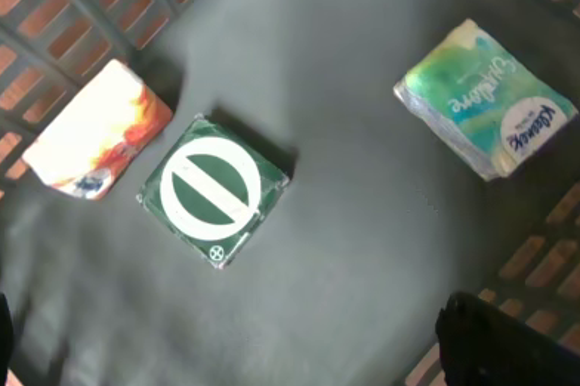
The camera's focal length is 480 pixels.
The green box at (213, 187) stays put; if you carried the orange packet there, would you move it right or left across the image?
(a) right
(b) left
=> a
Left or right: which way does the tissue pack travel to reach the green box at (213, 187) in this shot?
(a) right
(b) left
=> b
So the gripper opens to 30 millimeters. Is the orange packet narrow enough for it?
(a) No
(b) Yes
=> a
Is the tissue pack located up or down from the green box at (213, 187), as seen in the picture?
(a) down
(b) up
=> b
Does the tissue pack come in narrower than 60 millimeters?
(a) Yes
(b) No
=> b
